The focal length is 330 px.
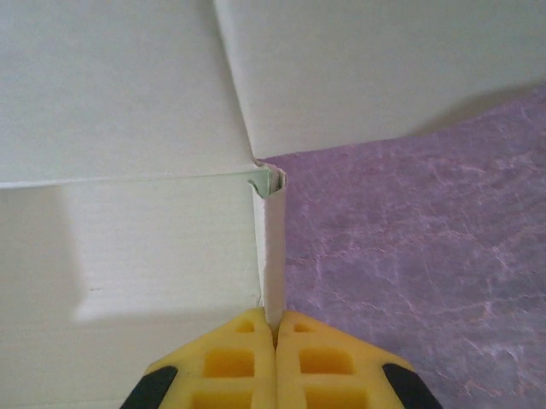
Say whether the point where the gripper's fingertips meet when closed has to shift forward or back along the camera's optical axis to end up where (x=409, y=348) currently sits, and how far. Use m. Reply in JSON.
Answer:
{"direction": "forward", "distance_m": 0.160}

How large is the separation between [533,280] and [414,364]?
10.7cm

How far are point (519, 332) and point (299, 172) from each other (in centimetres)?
23.9

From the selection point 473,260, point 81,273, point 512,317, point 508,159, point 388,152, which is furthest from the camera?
point 388,152

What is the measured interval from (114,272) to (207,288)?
0.03 m

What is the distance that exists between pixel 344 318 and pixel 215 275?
198 mm

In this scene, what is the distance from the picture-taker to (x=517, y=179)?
27.8 cm

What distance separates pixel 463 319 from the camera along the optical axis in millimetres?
248

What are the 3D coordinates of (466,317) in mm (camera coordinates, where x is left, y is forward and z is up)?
(-142, 248, -87)

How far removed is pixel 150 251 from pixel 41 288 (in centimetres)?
3.9

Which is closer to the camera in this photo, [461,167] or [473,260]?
[473,260]

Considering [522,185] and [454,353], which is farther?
[522,185]

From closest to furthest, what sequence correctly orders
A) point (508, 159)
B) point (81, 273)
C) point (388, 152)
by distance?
point (81, 273)
point (508, 159)
point (388, 152)

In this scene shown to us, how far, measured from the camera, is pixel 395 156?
33.5 centimetres

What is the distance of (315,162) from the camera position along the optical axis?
1.220 feet

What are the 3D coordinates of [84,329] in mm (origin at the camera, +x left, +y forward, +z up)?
(68, 116, -45)

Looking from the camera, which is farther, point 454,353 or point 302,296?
point 302,296

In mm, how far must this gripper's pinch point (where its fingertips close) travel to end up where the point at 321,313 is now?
212

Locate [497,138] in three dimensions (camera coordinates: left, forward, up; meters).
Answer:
(-0.202, 0.301, 0.058)

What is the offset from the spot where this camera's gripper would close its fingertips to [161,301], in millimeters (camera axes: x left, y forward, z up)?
(41, 24, 0)

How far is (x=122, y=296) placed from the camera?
115 millimetres

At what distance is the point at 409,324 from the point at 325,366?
21.9 cm

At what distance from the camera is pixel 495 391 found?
222 mm

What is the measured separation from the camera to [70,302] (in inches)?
4.47

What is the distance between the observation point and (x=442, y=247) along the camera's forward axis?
277 millimetres

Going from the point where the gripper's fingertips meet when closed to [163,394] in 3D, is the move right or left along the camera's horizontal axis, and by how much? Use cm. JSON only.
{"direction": "left", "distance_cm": 2.0}

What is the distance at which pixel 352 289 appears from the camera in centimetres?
29.1
